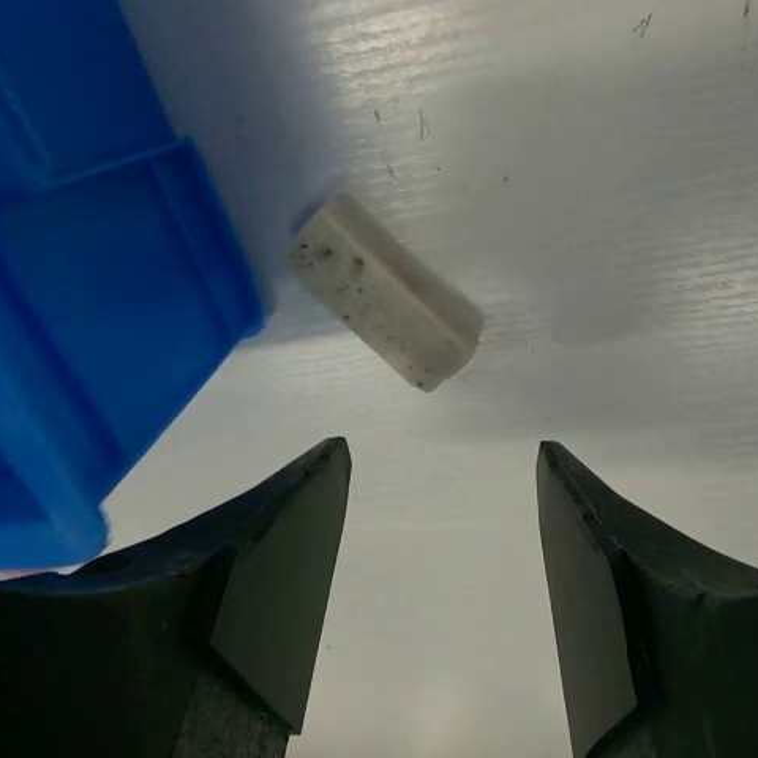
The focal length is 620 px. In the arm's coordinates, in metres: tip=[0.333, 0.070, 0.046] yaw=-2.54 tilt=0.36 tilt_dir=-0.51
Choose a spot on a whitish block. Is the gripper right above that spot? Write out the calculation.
Whitish block: at (416, 322)
Where the gripper would land: (464, 378)
Gap right in the picture ~ -0.011 m
Gap up in the picture ~ 0.021 m
Picture right, in the arm's axes = (cos(yaw), sin(yaw)) = (cos(-2.54), sin(-2.54)) = (-0.824, -0.566)
Picture up, in the arm's axes = (-sin(yaw), cos(yaw)) = (0.566, -0.824)
Move = gap right * picture right + gap up * picture up = -0.011 * (-0.824, -0.566) + 0.021 * (0.566, -0.824) = (0.021, -0.011) m
Target = tip + move = (0.333, 0.070) + (0.021, -0.011) = (0.354, 0.059) m
Length of the move = sqrt(0.021**2 + (-0.011)**2) = 0.024 m
Lined up (within 0.02 m)? 0.024 >= 0.02, so no
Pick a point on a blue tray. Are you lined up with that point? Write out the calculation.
Blue tray: at (100, 292)
Where the gripper would land: (464, 378)
Gap right in the picture ~ -0.059 m
Gap up in the picture ~ 0.047 m
Picture right, in the arm's axes = (cos(yaw), sin(yaw)) = (cos(-2.54), sin(-2.54)) = (-0.824, -0.566)
Picture up, in the arm's axes = (-sin(yaw), cos(yaw)) = (0.566, -0.824)
Move = gap right * picture right + gap up * picture up = -0.059 * (-0.824, -0.566) + 0.047 * (0.566, -0.824) = (0.075, -0.005) m
Target = tip + move = (0.333, 0.070) + (0.075, -0.005) = (0.408, 0.065) m
Length of the move = sqrt(0.075**2 + (-0.005)**2) = 0.075 m
Lined up (within 0.02 m)? 0.075 >= 0.02, so no
